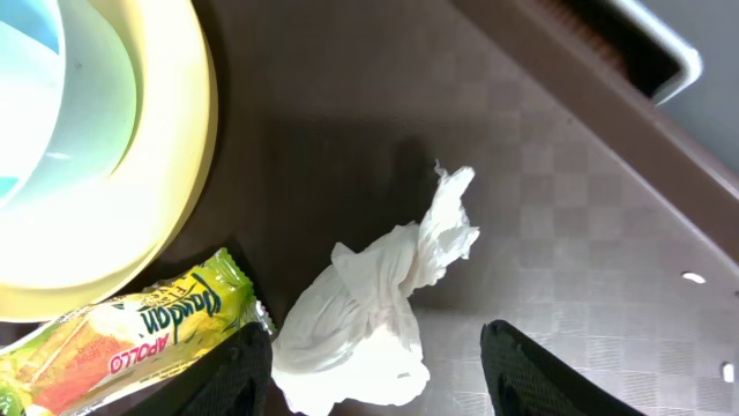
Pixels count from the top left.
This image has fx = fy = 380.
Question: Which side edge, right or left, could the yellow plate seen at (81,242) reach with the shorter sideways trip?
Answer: left

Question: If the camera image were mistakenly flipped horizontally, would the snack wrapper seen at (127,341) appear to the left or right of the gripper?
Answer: right

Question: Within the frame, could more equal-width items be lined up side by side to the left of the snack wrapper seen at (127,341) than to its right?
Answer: no

